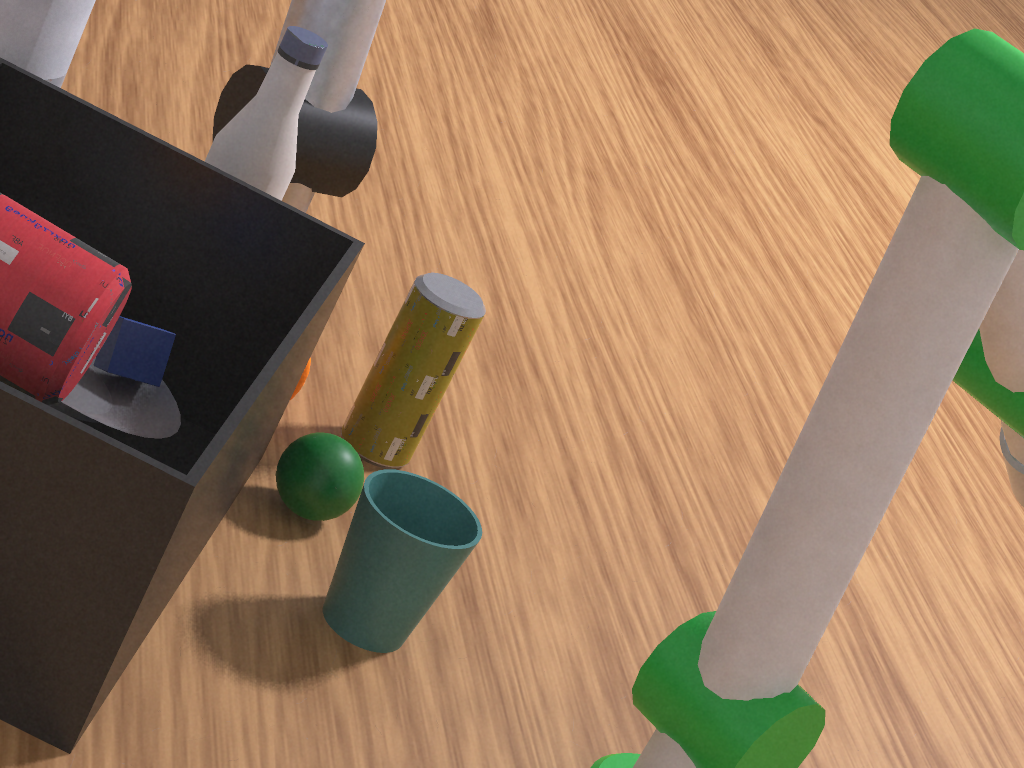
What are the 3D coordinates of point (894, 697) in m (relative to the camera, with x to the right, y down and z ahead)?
(0.275, 0.225, 1.570)

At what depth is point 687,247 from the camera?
7.280ft

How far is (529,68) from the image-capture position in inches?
98.85

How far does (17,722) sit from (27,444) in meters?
0.15

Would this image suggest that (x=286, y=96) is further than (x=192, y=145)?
No

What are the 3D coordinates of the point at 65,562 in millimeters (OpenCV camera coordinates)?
(-217, 87, 1063)

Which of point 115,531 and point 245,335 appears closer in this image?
point 115,531

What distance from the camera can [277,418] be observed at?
4.605ft

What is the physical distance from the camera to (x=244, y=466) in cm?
132.0

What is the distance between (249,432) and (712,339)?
0.88 m

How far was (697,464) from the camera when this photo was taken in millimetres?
1765

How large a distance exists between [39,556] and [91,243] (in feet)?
1.27

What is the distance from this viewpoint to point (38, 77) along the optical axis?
137.8 centimetres

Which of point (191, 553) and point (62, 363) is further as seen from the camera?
point (191, 553)

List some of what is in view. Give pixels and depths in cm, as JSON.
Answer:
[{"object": "ball", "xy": [319, 476], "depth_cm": 137.7}, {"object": "can", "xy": [413, 370], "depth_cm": 147.9}]

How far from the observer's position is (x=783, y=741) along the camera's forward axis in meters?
1.19

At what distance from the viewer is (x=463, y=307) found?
1466 mm

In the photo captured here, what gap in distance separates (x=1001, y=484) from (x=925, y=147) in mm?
1079
